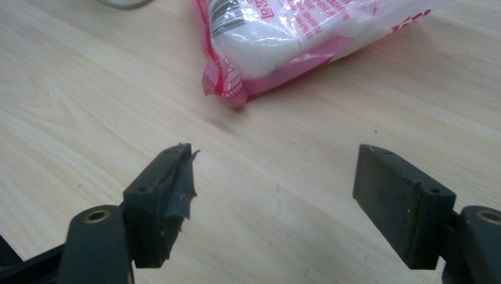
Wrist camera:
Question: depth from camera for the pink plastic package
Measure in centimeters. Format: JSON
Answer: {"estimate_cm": 14.5}

